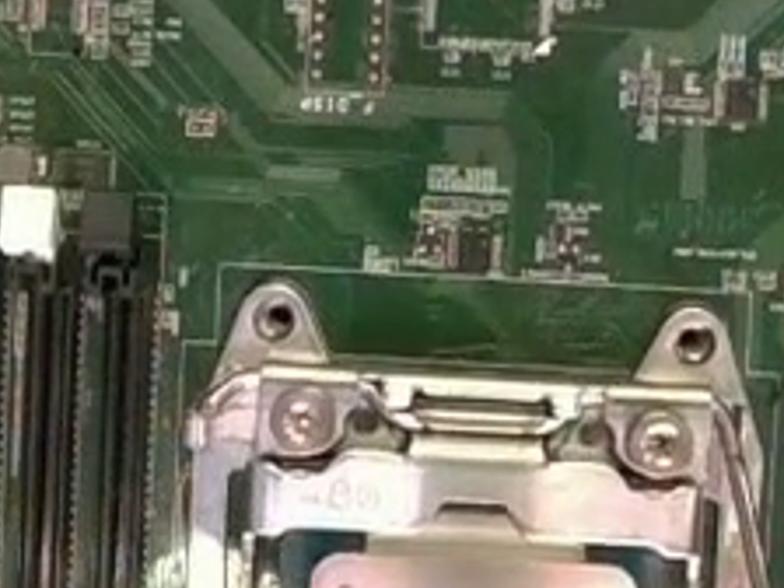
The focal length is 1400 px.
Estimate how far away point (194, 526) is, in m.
0.185
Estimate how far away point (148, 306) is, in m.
0.185
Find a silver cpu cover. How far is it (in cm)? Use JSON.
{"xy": [243, 551], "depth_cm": 18.4}
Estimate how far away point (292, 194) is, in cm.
18.6
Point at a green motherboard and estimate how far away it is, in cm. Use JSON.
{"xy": [495, 12], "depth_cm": 18.5}
